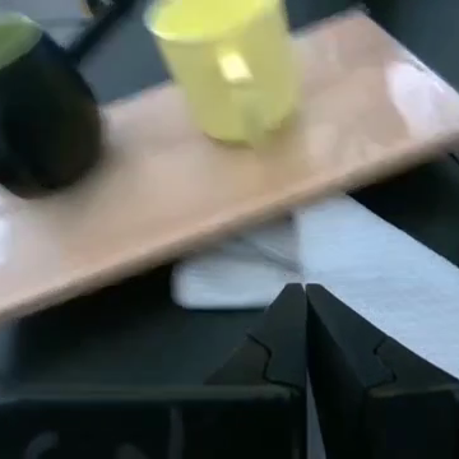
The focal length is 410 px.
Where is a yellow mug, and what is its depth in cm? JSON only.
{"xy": [222, 37], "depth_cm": 23.6}
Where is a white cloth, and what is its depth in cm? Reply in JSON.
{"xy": [335, 249], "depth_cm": 25.9}
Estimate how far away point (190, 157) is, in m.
0.320
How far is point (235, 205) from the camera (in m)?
0.278
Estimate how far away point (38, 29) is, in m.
0.268
